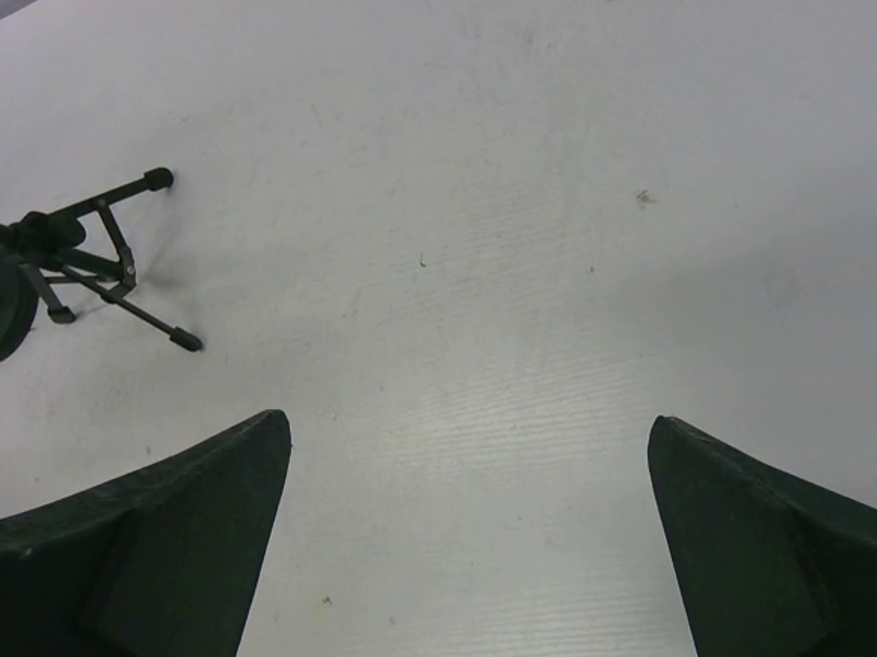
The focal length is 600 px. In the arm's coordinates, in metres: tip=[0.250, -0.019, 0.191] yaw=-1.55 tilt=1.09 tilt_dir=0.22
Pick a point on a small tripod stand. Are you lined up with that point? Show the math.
Small tripod stand: at (41, 242)
Going straight down, the gripper lands at: (598, 445)
Gap right in the picture ≈ -0.343 m
Gap up in the picture ≈ 0.132 m
Picture right, in the arm's axes = (cos(yaw), sin(yaw)) = (cos(-1.55), sin(-1.55)) = (0.021, -1.000)
Picture up, in the arm's axes = (-sin(yaw), cos(yaw)) = (1.000, 0.021)
Move = gap right × picture right + gap up × picture up = -0.343 × (0.021, -1.000) + 0.132 × (1.000, 0.021) = (0.125, 0.346) m
Goal = tip + move = (0.250, -0.019) + (0.125, 0.346) = (0.375, 0.327) m
Distance to move = √(0.125² + 0.346²) = 0.368 m
Lined up (within 0.02 m)? 0.368 ≥ 0.02, so no
